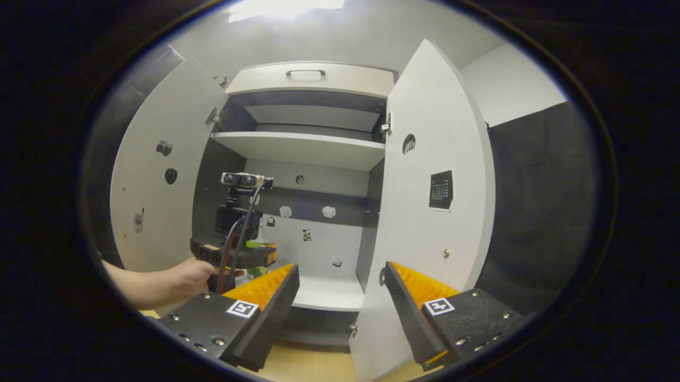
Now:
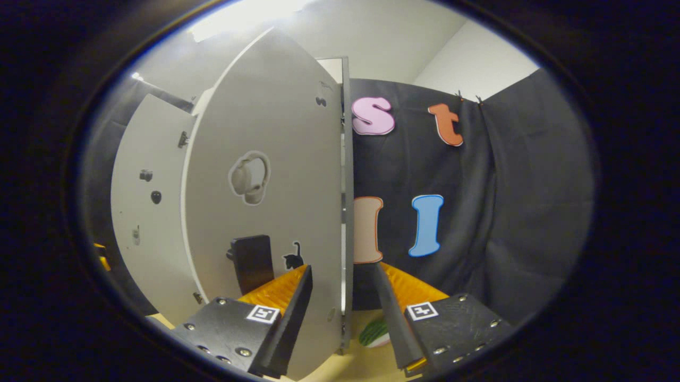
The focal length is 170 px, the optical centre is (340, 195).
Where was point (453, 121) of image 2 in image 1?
hidden
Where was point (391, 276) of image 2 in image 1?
on the gripper
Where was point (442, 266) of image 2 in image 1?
hidden
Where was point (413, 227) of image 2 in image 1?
hidden
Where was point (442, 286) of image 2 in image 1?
hidden
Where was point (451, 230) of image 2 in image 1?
hidden
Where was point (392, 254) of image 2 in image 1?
hidden
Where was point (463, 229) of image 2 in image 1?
hidden
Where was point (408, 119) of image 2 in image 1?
hidden
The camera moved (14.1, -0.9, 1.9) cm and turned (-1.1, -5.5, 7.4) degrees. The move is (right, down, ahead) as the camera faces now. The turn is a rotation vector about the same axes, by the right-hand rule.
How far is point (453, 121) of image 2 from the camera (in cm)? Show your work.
In image 1: hidden, so can't triangulate
Depth ≈ 69.1 cm
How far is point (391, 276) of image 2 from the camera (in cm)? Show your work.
In image 1: it moves with the camera, so can't triangulate
Depth ≈ 10.9 cm
